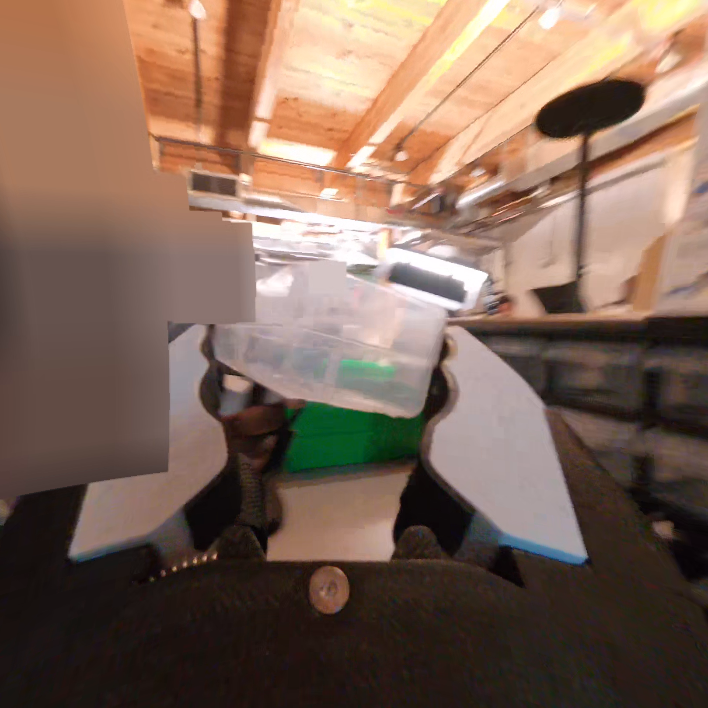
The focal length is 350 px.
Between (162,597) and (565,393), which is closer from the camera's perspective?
(162,597)

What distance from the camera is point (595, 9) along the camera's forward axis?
9.169ft

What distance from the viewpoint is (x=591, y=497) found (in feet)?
0.23

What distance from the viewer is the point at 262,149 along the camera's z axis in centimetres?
462.9

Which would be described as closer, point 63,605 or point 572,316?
point 63,605

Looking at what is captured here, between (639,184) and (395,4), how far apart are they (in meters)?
3.56

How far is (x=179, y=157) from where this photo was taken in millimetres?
4639

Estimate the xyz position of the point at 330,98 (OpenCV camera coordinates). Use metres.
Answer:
(-0.276, -2.783, 3.752)

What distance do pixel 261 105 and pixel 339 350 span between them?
4081mm

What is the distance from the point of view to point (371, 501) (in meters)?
0.43

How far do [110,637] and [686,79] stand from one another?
401.9 cm

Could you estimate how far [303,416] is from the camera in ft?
1.56

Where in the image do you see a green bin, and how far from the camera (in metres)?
(344, 436), 0.513 metres

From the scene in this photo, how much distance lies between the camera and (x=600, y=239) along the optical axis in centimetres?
479.8

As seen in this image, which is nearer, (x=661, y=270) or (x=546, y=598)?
(x=546, y=598)

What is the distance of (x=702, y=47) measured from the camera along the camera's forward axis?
2.98 meters

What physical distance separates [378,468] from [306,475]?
0.11 m

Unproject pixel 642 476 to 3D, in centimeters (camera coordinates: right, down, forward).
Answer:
(16.4, 6.9, 21.7)
